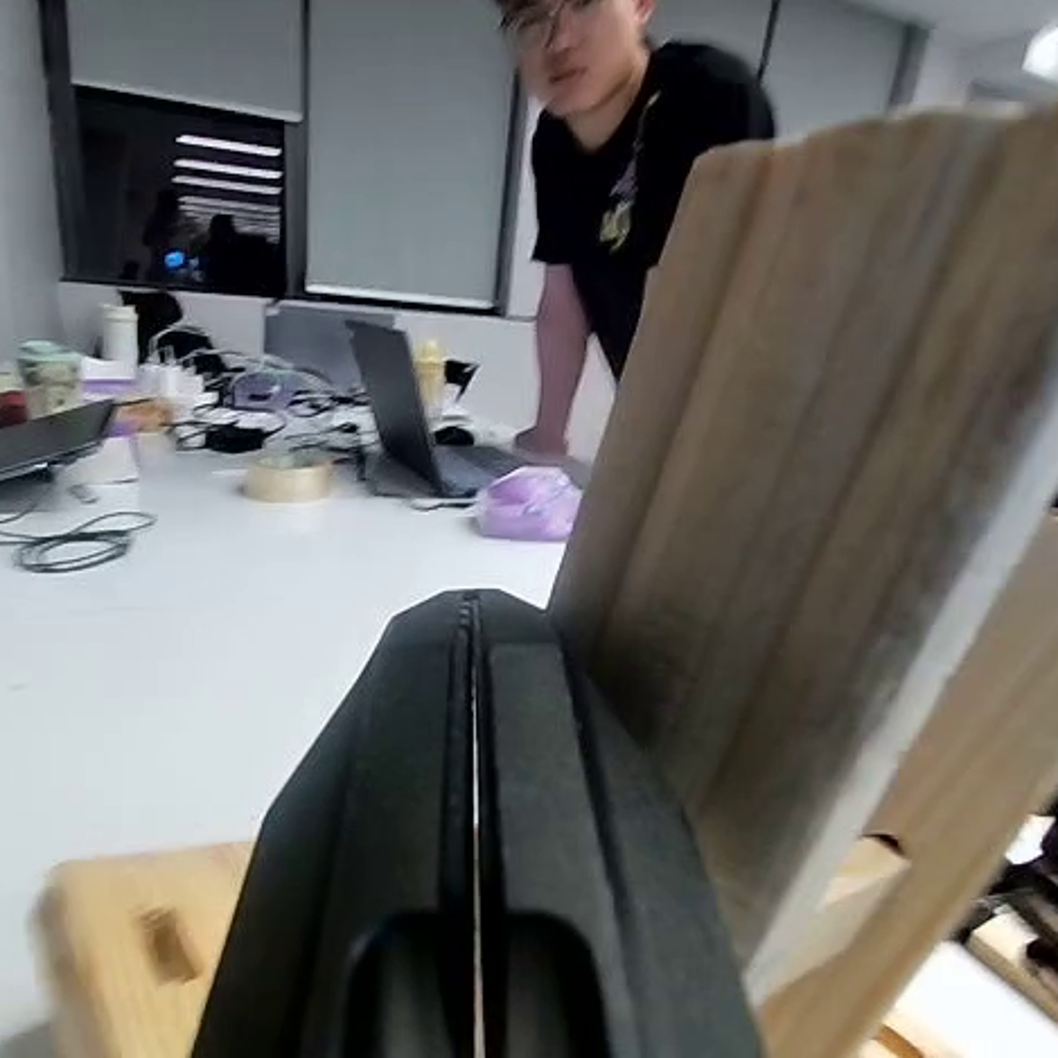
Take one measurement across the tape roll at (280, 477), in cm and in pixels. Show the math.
Actual size ≈ 10.9 cm
Edge pixels: (247, 478), (330, 478)
Size in the image = 330 − 247 = 83 px
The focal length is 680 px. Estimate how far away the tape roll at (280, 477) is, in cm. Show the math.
Distance from the camera = focal length × actual size / size in the image = 680 × 10.9 / 83 = 89.3 cm
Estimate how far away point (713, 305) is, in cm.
8.5
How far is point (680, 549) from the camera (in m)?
0.086
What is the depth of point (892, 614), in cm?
6.6
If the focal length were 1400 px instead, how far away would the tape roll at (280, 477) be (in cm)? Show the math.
Distance from the camera = focal length × actual size / size in the image = 1400 × 10.9 / 83 = 183.9 cm
